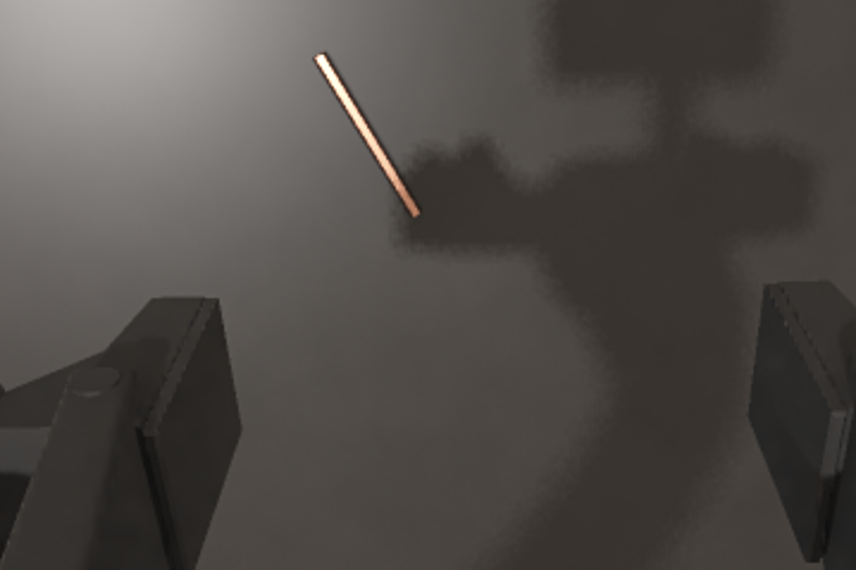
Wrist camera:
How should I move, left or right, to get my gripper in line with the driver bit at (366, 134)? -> left
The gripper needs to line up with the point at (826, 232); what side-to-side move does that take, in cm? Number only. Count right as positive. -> 15.1
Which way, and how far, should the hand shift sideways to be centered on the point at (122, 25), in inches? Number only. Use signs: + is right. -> -5.2
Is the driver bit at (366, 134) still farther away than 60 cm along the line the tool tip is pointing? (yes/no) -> no
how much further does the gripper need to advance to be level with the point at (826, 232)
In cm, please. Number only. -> 28.8
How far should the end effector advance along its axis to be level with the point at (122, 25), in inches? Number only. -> 10.3
